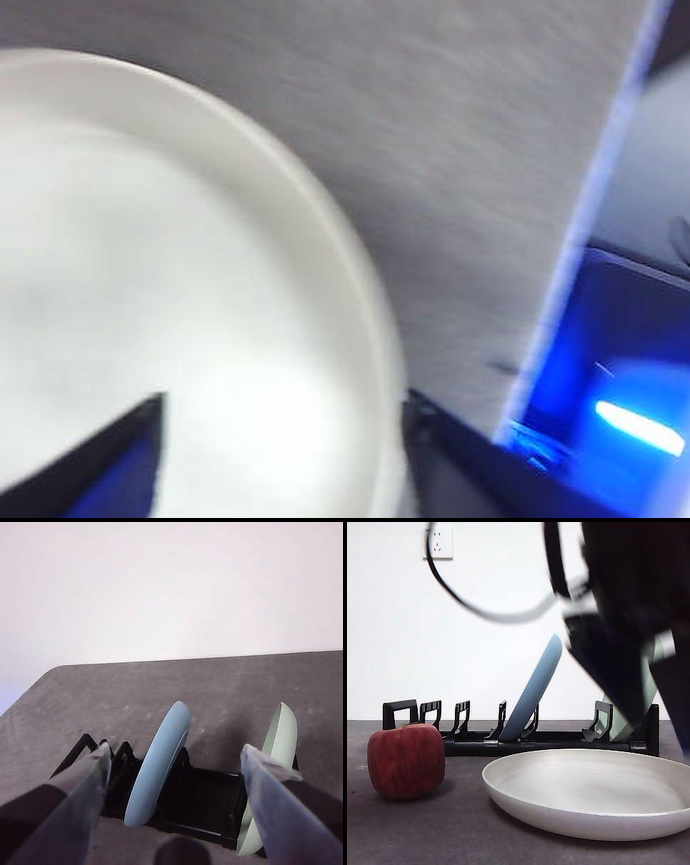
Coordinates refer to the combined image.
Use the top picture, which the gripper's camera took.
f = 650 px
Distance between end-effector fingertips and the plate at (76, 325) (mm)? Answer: 105
